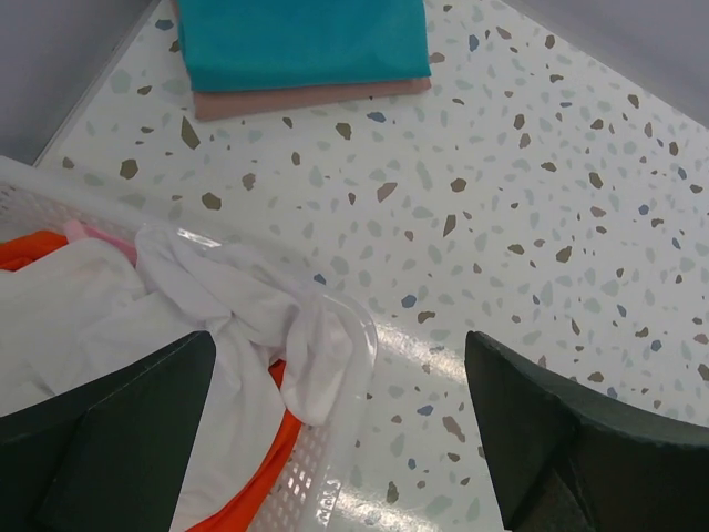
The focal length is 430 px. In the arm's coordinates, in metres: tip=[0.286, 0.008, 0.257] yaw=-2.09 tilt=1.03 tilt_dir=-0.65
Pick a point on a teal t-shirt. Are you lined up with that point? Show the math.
Teal t-shirt: pixel (299, 39)
Going straight down, the gripper lands at: (301, 343)
Offset right in the picture ≈ -0.005 m
Offset up in the picture ≈ 0.262 m
Picture right, in the arm's axes = (cos(yaw), sin(yaw)) = (cos(-2.09), sin(-2.09)) = (-0.496, -0.868)
Picture up, in the arm's axes = (-sin(yaw), cos(yaw)) = (0.868, -0.496)
Move = offset right * picture right + offset up * picture up = -0.005 * (-0.496, -0.868) + 0.262 * (0.868, -0.496) = (0.230, -0.126) m
Target = tip + move = (0.286, 0.008) + (0.230, -0.126) = (0.516, -0.118) m
Distance to move = sqrt(0.230^2 + (-0.126)^2) = 0.262 m
Lined up (within 0.02 m)? 0.262 >= 0.02, so no
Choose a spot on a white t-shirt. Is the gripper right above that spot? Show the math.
White t-shirt: pixel (222, 299)
Going straight down, the gripper lands at: (301, 343)
Offset right in the picture ≈ -0.051 m
Offset up in the picture ≈ 0.026 m
Picture right, in the arm's axes = (cos(yaw), sin(yaw)) = (cos(-2.09), sin(-2.09)) = (-0.496, -0.868)
Picture up, in the arm's axes = (-sin(yaw), cos(yaw)) = (0.868, -0.496)
Move = offset right * picture right + offset up * picture up = -0.051 * (-0.496, -0.868) + 0.026 * (0.868, -0.496) = (0.048, 0.031) m
Target = tip + move = (0.286, 0.008) + (0.048, 0.031) = (0.334, 0.039) m
Distance to move = sqrt(0.048^2 + 0.031^2) = 0.057 m
Lined up (within 0.02 m)? 0.057 >= 0.02, so no
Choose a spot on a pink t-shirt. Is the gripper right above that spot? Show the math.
Pink t-shirt: pixel (310, 98)
Going straight down, the gripper lands at: (301, 343)
Offset right in the picture ≈ 0.010 m
Offset up in the picture ≈ 0.234 m
Picture right, in the arm's axes = (cos(yaw), sin(yaw)) = (cos(-2.09), sin(-2.09)) = (-0.496, -0.868)
Picture up, in the arm's axes = (-sin(yaw), cos(yaw)) = (0.868, -0.496)
Move = offset right * picture right + offset up * picture up = 0.010 * (-0.496, -0.868) + 0.234 * (0.868, -0.496) = (0.198, -0.125) m
Target = tip + move = (0.286, 0.008) + (0.198, -0.125) = (0.484, -0.117) m
Distance to move = sqrt(0.198^2 + (-0.125)^2) = 0.234 m
Lined up (within 0.02 m)? 0.234 >= 0.02, so no
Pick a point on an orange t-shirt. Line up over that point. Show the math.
Orange t-shirt: pixel (28, 249)
Going straight down, the gripper lands at: (301, 343)
Offset right in the picture ≈ -0.190 m
Offset up in the picture ≈ 0.065 m
Picture right, in the arm's axes = (cos(yaw), sin(yaw)) = (cos(-2.09), sin(-2.09)) = (-0.496, -0.868)
Picture up, in the arm's axes = (-sin(yaw), cos(yaw)) = (0.868, -0.496)
Move = offset right * picture right + offset up * picture up = -0.190 * (-0.496, -0.868) + 0.065 * (0.868, -0.496) = (0.151, 0.133) m
Target = tip + move = (0.286, 0.008) + (0.151, 0.133) = (0.437, 0.141) m
Distance to move = sqrt(0.151^2 + 0.133^2) = 0.201 m
Already lined up (within 0.02 m)? 0.201 >= 0.02, so no
